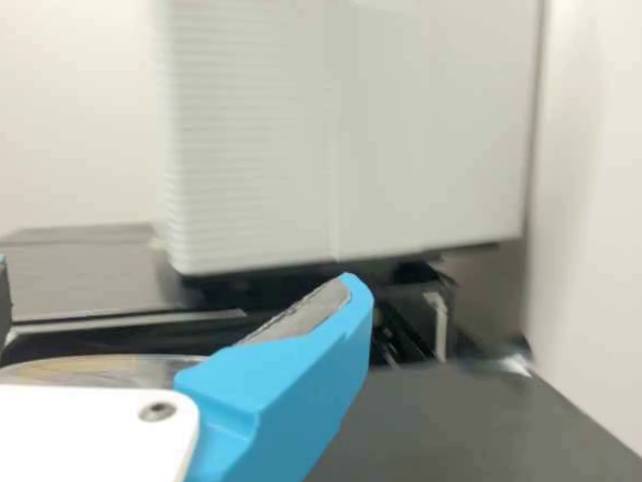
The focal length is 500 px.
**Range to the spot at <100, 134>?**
109.0 centimeters

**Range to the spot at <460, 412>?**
24.7 centimeters

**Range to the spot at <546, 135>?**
45.7 centimeters

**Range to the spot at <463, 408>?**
25.1 centimeters

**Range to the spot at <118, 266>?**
64.2 centimeters

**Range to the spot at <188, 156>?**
36.1 centimeters

